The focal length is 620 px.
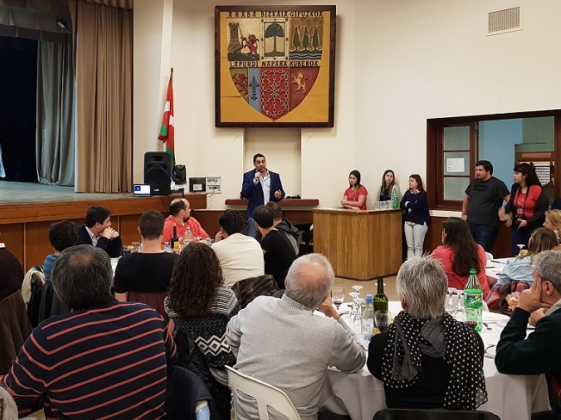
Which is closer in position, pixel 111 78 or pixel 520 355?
pixel 520 355

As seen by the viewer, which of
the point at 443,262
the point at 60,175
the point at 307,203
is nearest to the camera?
the point at 443,262

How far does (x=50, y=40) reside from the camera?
35.1ft

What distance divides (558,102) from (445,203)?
2203 millimetres

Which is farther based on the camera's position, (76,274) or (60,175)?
(60,175)

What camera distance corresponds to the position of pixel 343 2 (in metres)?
9.70

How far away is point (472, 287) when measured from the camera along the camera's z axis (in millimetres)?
3596

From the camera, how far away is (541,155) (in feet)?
25.5

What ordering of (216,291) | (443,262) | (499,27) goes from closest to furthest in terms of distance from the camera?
1. (216,291)
2. (443,262)
3. (499,27)

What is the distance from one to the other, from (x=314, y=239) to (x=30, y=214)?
12.4 ft

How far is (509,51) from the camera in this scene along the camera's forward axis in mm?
7817

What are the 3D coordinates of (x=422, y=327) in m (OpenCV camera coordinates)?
(0.55, 0.46, 2.36)

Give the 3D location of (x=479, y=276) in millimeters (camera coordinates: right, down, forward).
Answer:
(1349, 453, 4117)

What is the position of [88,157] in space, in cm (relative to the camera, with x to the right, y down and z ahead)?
(-306, -83, 997)

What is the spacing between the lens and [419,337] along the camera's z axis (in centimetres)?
233

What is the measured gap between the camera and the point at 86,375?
2.18 metres

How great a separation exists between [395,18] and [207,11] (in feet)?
9.94

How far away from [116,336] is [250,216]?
21.3 ft

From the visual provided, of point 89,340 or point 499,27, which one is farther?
point 499,27

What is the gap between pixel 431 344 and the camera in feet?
7.56

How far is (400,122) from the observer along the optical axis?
9.15 m

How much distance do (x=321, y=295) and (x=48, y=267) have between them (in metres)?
2.41

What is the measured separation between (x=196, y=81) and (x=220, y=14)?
1.11 metres
